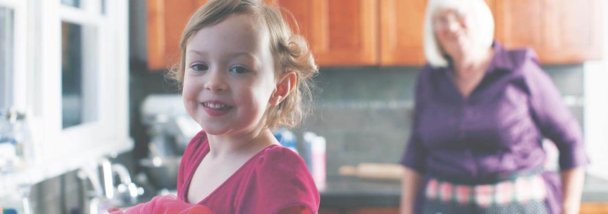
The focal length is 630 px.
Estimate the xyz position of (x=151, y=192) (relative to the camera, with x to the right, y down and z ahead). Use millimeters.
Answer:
(-656, 366, 2687)

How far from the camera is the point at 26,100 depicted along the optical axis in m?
1.99

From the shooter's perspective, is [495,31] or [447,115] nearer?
[447,115]

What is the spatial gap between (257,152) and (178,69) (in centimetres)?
25

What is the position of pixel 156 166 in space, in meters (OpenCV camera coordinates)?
(-0.66, 0.27, 2.79)

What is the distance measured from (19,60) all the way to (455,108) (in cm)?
141

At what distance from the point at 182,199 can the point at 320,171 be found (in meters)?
2.24

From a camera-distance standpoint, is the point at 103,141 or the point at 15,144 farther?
the point at 103,141

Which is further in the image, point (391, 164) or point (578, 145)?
point (391, 164)

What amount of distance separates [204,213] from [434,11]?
153 cm

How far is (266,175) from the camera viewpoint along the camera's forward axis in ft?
2.38

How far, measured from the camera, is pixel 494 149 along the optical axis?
2.06 meters

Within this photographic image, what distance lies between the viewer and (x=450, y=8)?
6.54 ft

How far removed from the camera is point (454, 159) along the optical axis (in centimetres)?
210

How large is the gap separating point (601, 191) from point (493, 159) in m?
0.86

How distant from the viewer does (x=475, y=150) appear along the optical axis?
2.08 meters

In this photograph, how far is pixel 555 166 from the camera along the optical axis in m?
3.08

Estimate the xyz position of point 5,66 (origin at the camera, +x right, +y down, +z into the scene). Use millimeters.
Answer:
(-926, -126, 1927)

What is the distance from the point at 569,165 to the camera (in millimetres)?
2073

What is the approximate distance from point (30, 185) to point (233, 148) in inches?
42.6

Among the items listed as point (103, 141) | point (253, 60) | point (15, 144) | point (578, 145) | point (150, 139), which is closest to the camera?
point (253, 60)

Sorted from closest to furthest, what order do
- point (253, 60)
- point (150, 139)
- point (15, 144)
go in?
point (253, 60)
point (15, 144)
point (150, 139)

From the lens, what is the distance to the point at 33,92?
2002 millimetres
